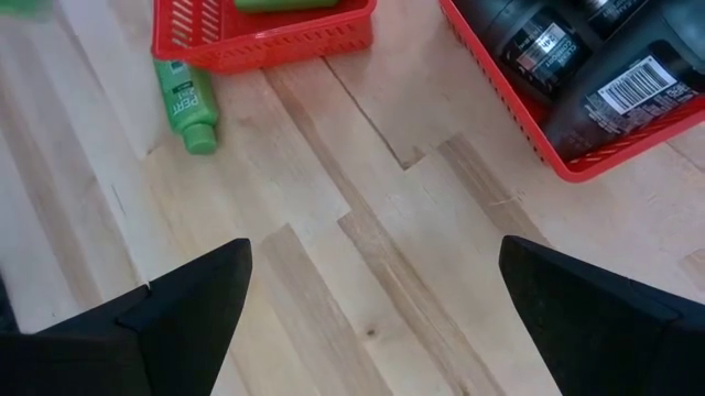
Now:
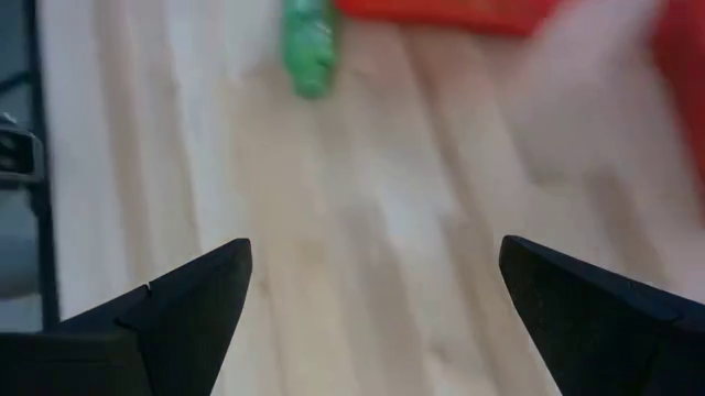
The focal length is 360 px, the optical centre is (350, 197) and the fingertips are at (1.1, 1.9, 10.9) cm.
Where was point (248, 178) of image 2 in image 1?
[176, 237]
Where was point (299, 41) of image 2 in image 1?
[178, 110]
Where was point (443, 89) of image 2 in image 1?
[311, 112]
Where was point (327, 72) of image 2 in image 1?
[211, 128]
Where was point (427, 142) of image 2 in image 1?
[311, 160]
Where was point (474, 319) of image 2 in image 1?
[390, 295]
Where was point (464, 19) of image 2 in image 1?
[309, 52]
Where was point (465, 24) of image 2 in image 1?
[312, 54]
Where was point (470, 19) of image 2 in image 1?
[314, 50]
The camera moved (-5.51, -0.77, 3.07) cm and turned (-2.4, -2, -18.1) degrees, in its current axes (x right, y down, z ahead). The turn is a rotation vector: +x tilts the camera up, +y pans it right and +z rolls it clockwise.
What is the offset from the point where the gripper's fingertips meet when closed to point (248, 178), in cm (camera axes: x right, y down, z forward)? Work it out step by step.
Same point in image 1: (176, 237)
Lens distortion: small
With the camera's turn undone = (176, 237) rotated by (2.4, 2, 18.1) degrees = (190, 168)
Shift in x = 190 - 248 = -58 px
Pixels from centre = 190 - 350 = -160 px
Depth = (focal length * move right - pixels from centre * move ahead) / shift = (360 * (-5.51) - (-160) * 3.07) / (-58) = (-1983.6 - (-491.2)) / (-58) = -1492.4 / (-58) = 25.7 cm
Right of the camera = (x - centre x) * depth / focal length = (248 - 350) * 25.7 / 360 = -7.3 cm
Down from the camera = (y - centre y) * depth / focal length = (178 - 197) * 25.7 / 360 = -1.4 cm
From the fingertips = (right, down, depth) - fingertips = (-7.3, -1.4, 25.7) - (1.1, 1.9, 10.9) = (-8.4, -3.3, 14.8) cm
Between the fingers? no
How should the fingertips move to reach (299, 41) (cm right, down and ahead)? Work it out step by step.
Same point in image 1: (178, 110)
Lens distortion: small
With the camera's turn undone = (178, 110) rotated by (2.4, 2, 18.1) degrees = (228, 48)
Shift in x = 228 - 299 = -71 px
Pixels from centre = 228 - 350 = -122 px
Depth = (focal length * move right - pixels from centre * move ahead) / shift = (360 * (-5.51) - (-122) * 3.07) / (-71) = (-1983.6 - (-374.54)) / (-71) = -1609.06 / (-71) = 22.7 cm
Right of the camera = (x - centre x) * depth / focal length = (299 - 350) * 22.7 / 360 = -3.2 cm
Down from the camera = (y - centre y) * depth / focal length = (41 - 197) * 22.7 / 360 = -9.8 cm
From the fingertips = (right, down, depth) - fingertips = (-3.2, -9.8, 22.7) - (1.1, 1.9, 10.9) = (-4.3, -11.7, 11.8) cm
Between the fingers? no
